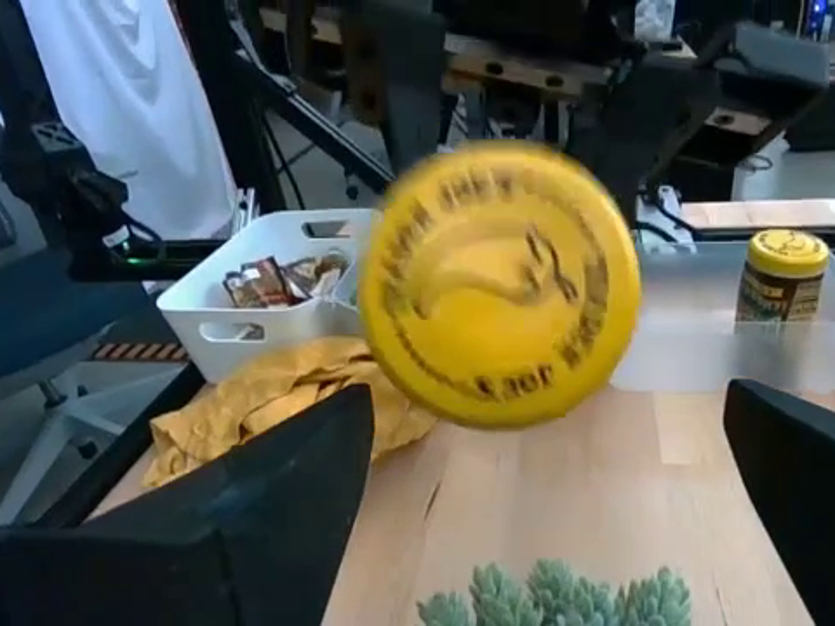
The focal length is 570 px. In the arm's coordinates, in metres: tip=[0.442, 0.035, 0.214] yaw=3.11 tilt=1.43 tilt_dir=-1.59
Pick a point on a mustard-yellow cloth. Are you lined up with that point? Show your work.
Mustard-yellow cloth: pixel (293, 376)
Spot straight below the gripper: (548, 408)
Gap right in the picture ≈ -0.162 m
Gap up in the picture ≈ 0.236 m
Picture right, in the arm's axes = (cos(yaw), sin(yaw)) = (cos(3.11), sin(3.11)) = (-1.000, 0.032)
Picture up, in the arm's axes = (-sin(yaw), cos(yaw)) = (-0.032, -1.000)
Move = gap right · picture right + gap up · picture up = -0.162 · (-1.000, 0.032) + 0.236 · (-0.032, -1.000) = (0.154, -0.241) m
Target = tip + move = (0.442, 0.035) + (0.154, -0.241) = (0.596, -0.206) m
Distance to move = √(0.154² + (-0.241)²) = 0.286 m
Lined up (within 0.02 m)? 0.286 ≥ 0.02, so no
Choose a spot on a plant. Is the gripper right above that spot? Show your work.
Plant: pixel (562, 600)
Spot straight below the gripper: (548, 408)
Gap right in the picture ≈ 0.003 m
Gap up in the picture ≈ 0.024 m (measured parallel to the ground, though from here the point appears below the landing spot)
Picture right, in the arm's axes = (cos(yaw), sin(yaw)) = (cos(3.11), sin(3.11)) = (-1.000, 0.032)
Picture up, in the arm's axes = (-sin(yaw), cos(yaw)) = (-0.032, -1.000)
Move = gap right · picture right + gap up · picture up = 0.003 · (-1.000, 0.032) + 0.024 · (-0.032, -1.000) = (-0.004, -0.024) m
Target = tip + move = (0.442, 0.035) + (-0.004, -0.024) = (0.438, 0.011) m
Distance to move = √((-0.004)² + (-0.024)²) = 0.024 m
Lined up (within 0.02 m)? 0.024 ≥ 0.02, so no
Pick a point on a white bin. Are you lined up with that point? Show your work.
White bin: pixel (207, 322)
Spot straight below the gripper: (548, 408)
Gap right in the picture ≈ -0.249 m
Gap up in the picture ≈ 0.303 m
Picture right, in the arm's axes = (cos(yaw), sin(yaw)) = (cos(3.11), sin(3.11)) = (-1.000, 0.032)
Picture up, in the arm's axes = (-sin(yaw), cos(yaw)) = (-0.032, -1.000)
Move = gap right · picture right + gap up · picture up = -0.249 · (-1.000, 0.032) + 0.303 · (-0.032, -1.000) = (0.239, -0.311) m
Target = tip + move = (0.442, 0.035) + (0.239, -0.311) = (0.681, -0.276) m
Distance to move = √(0.239² + (-0.311)²) = 0.392 m
Lined up (within 0.02 m)? 0.392 ≥ 0.02, so no
